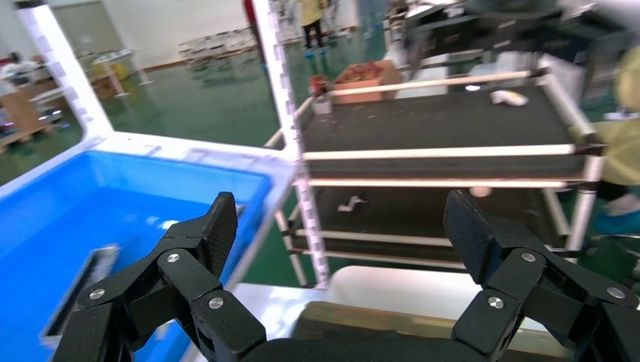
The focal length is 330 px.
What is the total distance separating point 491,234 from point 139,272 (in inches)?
4.73

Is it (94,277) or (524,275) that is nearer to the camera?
(524,275)

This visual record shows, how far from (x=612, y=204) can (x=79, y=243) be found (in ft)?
6.176

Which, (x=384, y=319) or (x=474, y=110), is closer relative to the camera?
(x=384, y=319)

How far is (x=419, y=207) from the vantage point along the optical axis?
1481 mm

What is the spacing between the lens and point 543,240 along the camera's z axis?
3.928 ft

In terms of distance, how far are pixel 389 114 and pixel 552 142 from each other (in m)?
0.678

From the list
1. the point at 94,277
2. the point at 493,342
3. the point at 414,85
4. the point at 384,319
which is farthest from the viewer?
the point at 414,85

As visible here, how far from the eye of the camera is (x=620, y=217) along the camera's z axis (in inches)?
56.62

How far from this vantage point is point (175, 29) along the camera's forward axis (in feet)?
17.938

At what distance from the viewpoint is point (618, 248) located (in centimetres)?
142.0

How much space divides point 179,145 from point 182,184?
19.3 cm

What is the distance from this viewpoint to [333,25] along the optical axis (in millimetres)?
5235

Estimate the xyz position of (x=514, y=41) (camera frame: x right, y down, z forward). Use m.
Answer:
(0.151, -0.112, 0.254)

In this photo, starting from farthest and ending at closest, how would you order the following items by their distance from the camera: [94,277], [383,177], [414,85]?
[414,85] → [383,177] → [94,277]

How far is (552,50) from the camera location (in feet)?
0.788

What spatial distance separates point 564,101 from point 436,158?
498 millimetres

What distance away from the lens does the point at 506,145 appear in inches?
41.03

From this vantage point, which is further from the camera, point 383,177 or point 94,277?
point 383,177

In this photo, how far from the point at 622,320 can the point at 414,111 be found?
4.873 feet

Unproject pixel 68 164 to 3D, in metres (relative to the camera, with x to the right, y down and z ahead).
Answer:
(-0.436, -0.036, 0.562)

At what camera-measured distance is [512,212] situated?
1.348 metres

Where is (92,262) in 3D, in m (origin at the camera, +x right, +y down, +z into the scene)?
(-0.308, 0.104, 0.439)
